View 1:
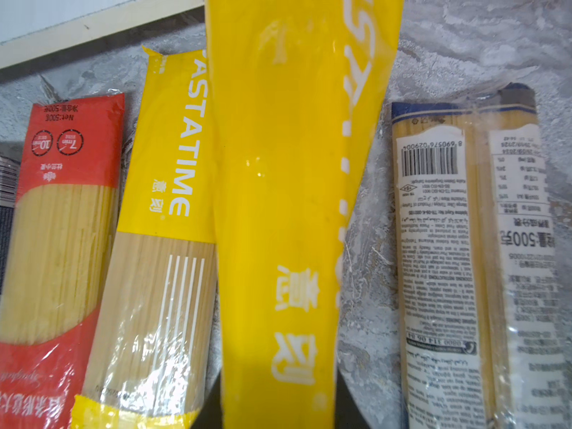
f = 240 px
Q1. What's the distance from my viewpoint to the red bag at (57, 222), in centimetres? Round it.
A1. 17 cm

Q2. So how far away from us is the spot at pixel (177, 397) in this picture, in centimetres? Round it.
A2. 16 cm

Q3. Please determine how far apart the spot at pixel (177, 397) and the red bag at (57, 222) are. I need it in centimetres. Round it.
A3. 15 cm

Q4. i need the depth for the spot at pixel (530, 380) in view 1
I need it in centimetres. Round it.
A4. 14 cm

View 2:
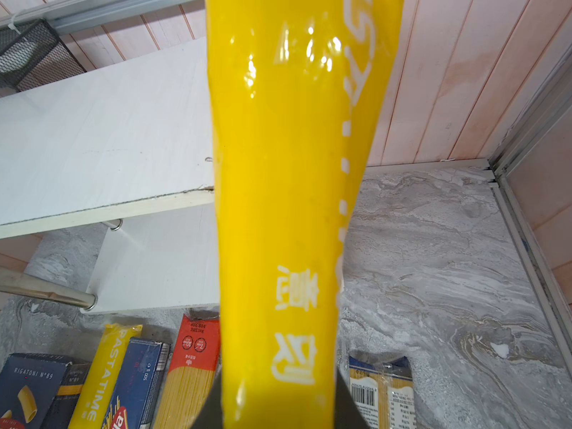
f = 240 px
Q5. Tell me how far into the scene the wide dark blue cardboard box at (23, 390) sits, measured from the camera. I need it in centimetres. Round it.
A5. 39 cm

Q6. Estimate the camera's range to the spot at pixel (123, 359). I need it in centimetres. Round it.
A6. 41 cm

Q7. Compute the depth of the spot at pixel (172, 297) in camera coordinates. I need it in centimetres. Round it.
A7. 42 cm

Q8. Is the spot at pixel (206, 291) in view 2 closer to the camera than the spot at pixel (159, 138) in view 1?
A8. no

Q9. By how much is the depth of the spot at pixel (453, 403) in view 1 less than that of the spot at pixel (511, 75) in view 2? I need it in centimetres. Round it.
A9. 26 cm

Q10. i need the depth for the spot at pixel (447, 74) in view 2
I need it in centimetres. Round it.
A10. 40 cm

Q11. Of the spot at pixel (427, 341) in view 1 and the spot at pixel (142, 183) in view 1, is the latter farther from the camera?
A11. yes

